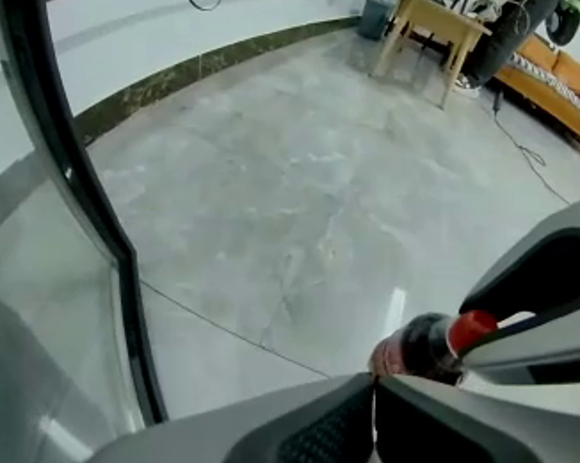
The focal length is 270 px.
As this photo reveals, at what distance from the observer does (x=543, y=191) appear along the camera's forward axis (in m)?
0.923

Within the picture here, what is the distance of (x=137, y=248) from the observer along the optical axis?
0.559 m

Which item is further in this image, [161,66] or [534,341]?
[161,66]

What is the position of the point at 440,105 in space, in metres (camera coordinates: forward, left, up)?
(1.248, -0.788, 0.718)

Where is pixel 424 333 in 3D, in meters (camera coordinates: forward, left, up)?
(0.159, -0.088, -0.071)

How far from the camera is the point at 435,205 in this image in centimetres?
73.4

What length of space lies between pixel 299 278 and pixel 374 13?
2182 mm

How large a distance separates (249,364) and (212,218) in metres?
0.325

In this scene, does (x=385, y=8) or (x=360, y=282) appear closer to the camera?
(x=360, y=282)

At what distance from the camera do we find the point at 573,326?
63mm

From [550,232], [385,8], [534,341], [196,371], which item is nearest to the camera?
[534,341]

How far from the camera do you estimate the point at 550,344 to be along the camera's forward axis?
0.070m

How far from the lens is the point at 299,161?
0.775 m

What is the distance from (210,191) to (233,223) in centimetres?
11.5

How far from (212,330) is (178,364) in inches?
3.19

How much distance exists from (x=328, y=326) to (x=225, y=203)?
1.201ft

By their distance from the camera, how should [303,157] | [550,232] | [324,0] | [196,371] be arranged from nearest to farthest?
[550,232]
[196,371]
[303,157]
[324,0]

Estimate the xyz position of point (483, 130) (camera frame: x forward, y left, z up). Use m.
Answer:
(1.168, -1.019, 0.581)

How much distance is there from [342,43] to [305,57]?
0.528 m

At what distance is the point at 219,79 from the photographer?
1030mm

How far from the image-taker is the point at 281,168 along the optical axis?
74.7cm

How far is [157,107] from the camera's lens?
0.868 meters

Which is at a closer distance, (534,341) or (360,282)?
(534,341)
